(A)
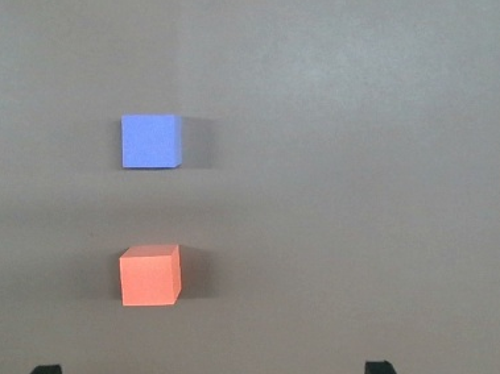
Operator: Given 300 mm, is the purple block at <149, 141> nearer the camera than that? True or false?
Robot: False.
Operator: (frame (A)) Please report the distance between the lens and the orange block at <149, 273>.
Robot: 606 mm.
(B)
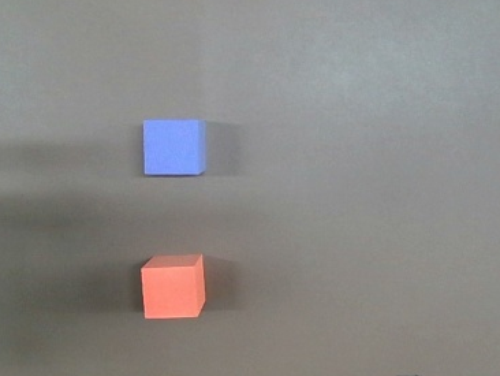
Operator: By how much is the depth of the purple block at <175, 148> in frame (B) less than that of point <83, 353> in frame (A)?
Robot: 96 mm.
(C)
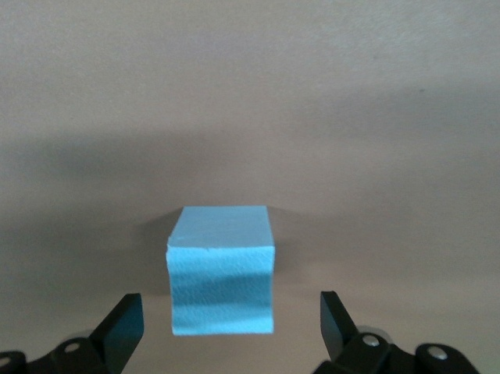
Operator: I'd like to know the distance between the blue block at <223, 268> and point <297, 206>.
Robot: 88 mm.
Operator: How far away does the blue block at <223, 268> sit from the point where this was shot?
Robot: 147 mm.
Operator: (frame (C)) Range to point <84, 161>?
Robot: 200 mm.
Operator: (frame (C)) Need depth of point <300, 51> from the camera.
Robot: 186 mm.
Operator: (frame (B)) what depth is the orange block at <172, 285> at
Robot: 609 mm.
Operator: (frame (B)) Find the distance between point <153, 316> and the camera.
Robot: 616 mm.
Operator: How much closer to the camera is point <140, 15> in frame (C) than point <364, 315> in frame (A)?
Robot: 490 mm.
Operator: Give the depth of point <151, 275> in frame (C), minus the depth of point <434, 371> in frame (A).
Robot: -447 mm.
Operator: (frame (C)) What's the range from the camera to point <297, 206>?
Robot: 217 mm.
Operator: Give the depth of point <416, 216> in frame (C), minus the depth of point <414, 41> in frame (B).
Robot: -389 mm.
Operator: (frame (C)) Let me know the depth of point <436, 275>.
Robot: 239 mm.
